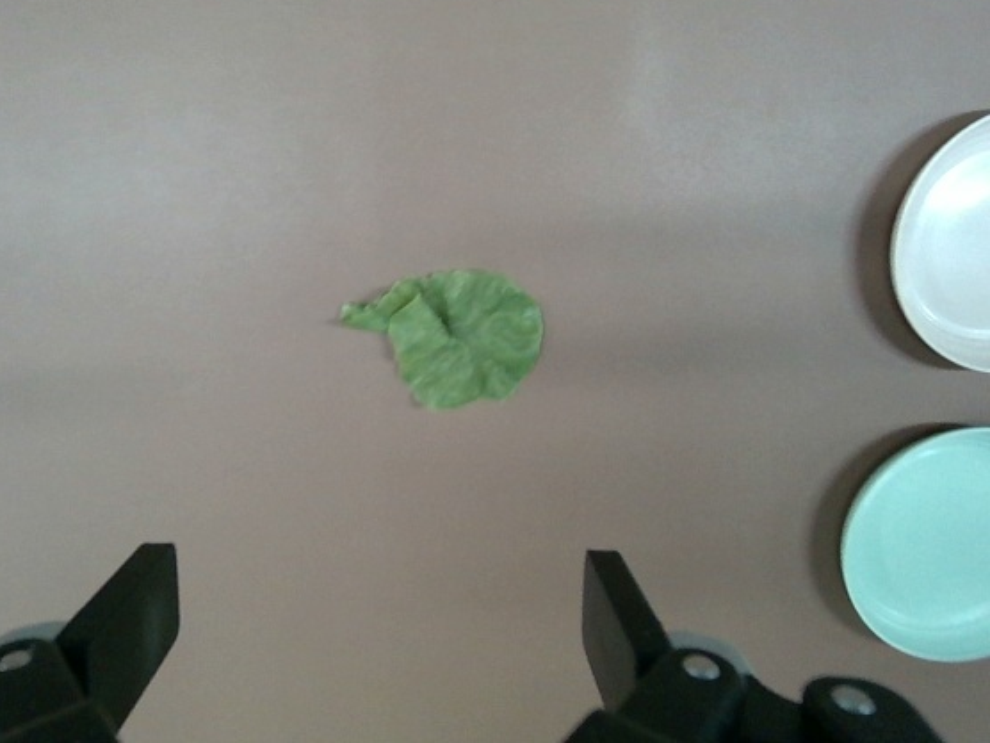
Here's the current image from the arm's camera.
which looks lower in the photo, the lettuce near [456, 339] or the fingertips The fingertips are lower in the photo.
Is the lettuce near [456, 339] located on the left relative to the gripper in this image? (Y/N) N
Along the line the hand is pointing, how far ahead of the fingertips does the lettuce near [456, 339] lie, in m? Estimated 0.355 m.
